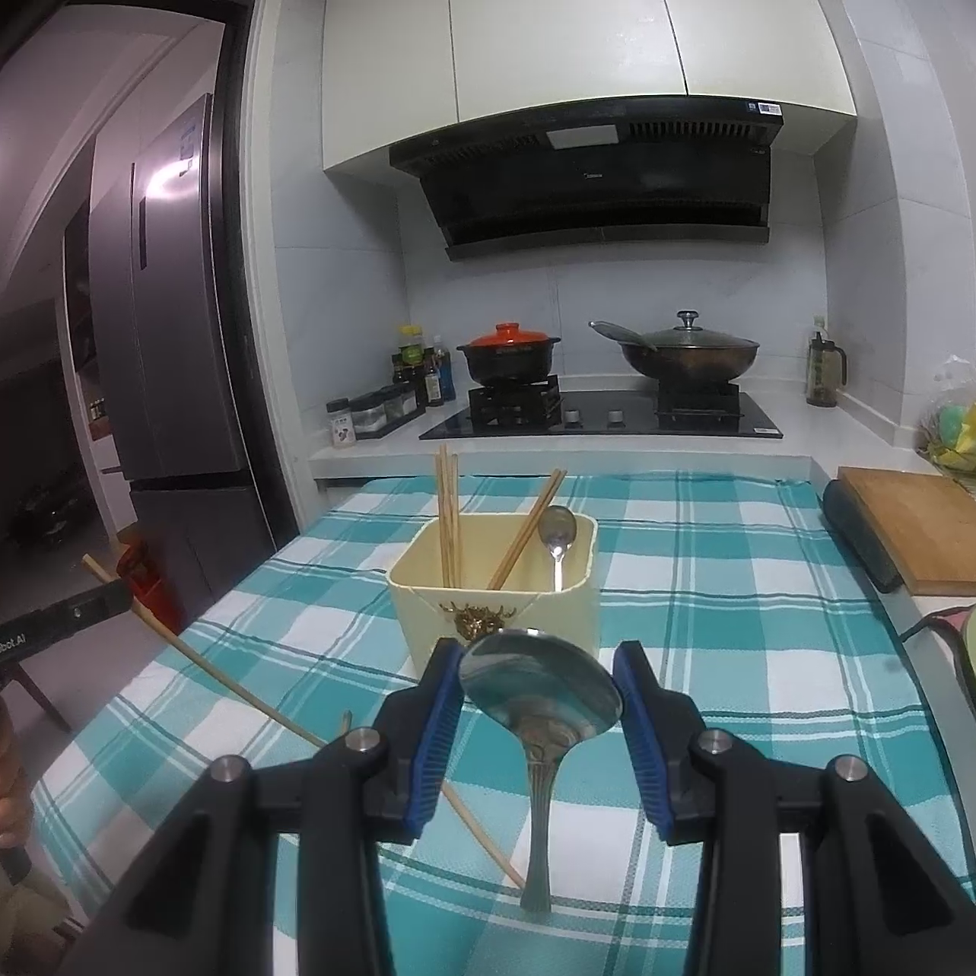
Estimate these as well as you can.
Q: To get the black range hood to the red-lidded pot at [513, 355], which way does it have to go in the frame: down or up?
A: down
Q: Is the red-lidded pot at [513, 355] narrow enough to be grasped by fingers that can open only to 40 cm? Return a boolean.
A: true
